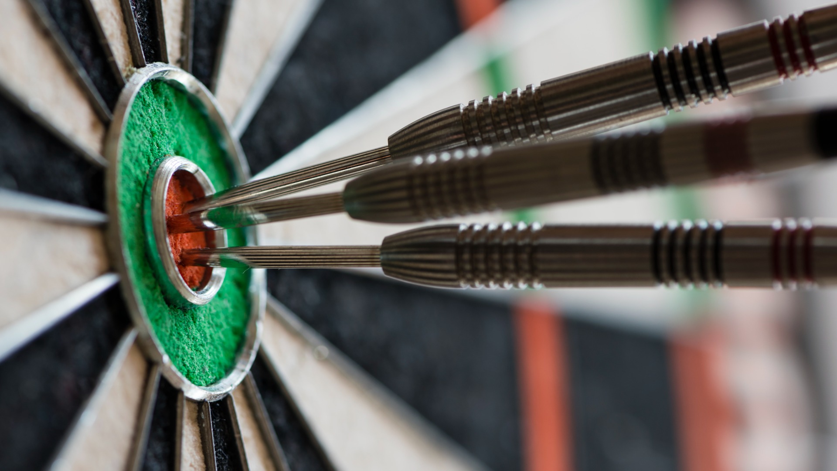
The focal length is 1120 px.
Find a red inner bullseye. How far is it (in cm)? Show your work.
Pixel: (189, 240)
Opposite edges: (179, 170), (193, 288)
Apparent span = √((193 − 179)² + (288 − 170)²) = 119 px
Physical span ≈ 1.3 cm
Distance from the camera = focal length × physical span / apparent span = 1120 × 1.3 / 119 = 12.2 cm
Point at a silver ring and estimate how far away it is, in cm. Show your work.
Pixel: (161, 235)
Opposite edges: (165, 158), (188, 306)
Apparent span = √((188 − 165)² + (306 − 158)²) = 150 px
Physical span ≈ 1.5 cm
Distance from the camera = focal length × physical span / apparent span = 1120 × 1.5 / 150 = 11.2 cm
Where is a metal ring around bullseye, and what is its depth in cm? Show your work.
Pixel: (122, 250)
Opposite edges: (152, 64), (208, 398)
Apparent span = √((208 − 152)² + (398 − 64)²) = 339 px
Physical span ≈ 3.5 cm
Distance from the camera = focal length × physical span / apparent span = 1120 × 3.5 / 339 = 11.6 cm
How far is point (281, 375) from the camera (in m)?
0.14
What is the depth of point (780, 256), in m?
0.10
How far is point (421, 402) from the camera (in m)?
0.17
